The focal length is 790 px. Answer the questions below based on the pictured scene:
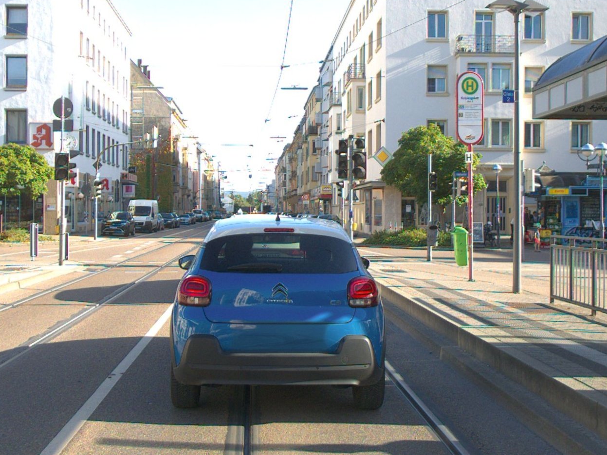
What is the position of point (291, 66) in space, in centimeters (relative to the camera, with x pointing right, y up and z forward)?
(-34, 441, 2254)

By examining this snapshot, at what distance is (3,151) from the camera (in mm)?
38111

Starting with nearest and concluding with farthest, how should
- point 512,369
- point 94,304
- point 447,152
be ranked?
point 512,369 < point 94,304 < point 447,152

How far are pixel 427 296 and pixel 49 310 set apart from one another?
19.3ft

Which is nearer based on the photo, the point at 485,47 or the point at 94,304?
the point at 94,304

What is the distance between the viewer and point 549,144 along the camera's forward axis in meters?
49.1

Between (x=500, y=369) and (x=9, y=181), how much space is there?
117ft

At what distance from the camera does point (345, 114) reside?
71.0 metres

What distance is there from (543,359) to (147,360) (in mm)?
3919

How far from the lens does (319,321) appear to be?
19.2ft

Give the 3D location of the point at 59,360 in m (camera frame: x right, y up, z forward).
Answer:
(-2.53, -1.31, 8.10)

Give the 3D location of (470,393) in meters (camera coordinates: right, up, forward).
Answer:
(1.44, -1.36, 6.86)

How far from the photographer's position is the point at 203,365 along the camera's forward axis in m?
5.78

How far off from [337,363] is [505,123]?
148 ft

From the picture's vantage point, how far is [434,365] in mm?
8006

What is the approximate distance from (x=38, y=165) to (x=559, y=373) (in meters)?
37.1

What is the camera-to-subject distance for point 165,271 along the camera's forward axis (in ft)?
67.4

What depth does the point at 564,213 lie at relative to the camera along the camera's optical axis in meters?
39.2

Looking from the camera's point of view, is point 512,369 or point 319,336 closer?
point 319,336

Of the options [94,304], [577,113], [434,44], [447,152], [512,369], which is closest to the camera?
[512,369]

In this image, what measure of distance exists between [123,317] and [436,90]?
132 ft

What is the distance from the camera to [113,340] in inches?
363

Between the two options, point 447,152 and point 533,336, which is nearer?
point 533,336
